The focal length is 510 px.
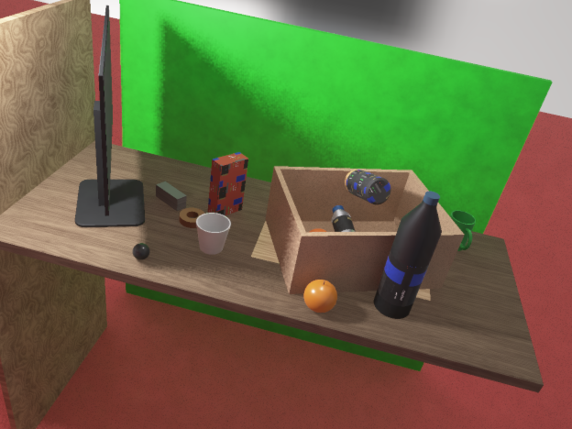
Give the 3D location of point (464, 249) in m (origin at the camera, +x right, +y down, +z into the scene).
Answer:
(0.490, 0.097, 1.413)

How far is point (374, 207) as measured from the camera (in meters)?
1.475

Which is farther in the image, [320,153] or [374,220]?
[320,153]

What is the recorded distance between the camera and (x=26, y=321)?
1.506 metres

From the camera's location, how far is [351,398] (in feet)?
6.679

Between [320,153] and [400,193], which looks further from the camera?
[320,153]

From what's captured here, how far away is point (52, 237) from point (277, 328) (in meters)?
1.223

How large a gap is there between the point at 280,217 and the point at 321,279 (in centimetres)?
19.2

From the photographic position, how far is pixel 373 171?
4.595 ft

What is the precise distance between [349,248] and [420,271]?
16.0 cm

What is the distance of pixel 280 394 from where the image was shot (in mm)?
1998

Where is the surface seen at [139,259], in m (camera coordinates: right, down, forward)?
(-0.342, 0.106, 1.202)

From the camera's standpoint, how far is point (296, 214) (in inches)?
45.97

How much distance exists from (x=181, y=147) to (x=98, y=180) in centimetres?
58.7

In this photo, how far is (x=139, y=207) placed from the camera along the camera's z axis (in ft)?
4.486

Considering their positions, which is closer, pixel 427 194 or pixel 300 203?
pixel 427 194

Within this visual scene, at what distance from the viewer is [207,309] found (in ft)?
7.439

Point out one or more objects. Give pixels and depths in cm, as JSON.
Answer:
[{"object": "monitor", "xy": [121, 190], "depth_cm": 142.1}, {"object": "ball", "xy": [140, 251], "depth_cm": 118.7}, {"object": "jar", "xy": [368, 186], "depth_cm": 125.2}, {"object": "cup", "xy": [212, 239], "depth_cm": 123.3}]
